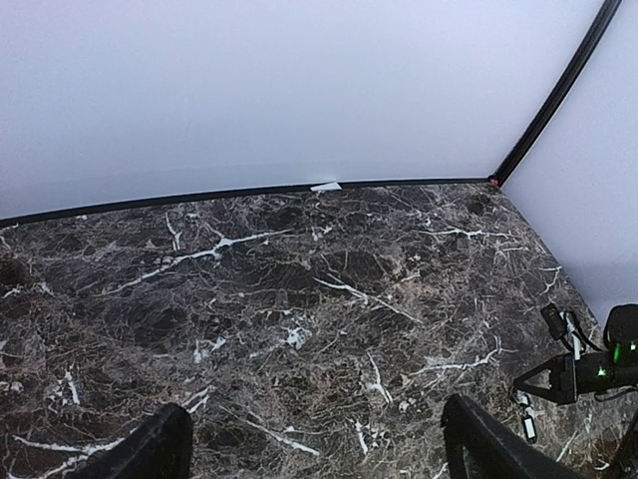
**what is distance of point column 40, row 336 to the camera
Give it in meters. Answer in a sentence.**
Point column 40, row 336 sits 0.296 m from the camera.

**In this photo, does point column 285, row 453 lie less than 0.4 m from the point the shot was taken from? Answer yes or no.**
yes

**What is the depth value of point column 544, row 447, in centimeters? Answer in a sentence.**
Measured from the camera, point column 544, row 447 is 36.9 cm away.

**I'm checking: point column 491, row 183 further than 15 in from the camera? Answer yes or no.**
yes

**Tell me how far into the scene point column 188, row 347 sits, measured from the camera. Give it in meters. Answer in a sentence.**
The camera is separated from point column 188, row 347 by 0.353 m.

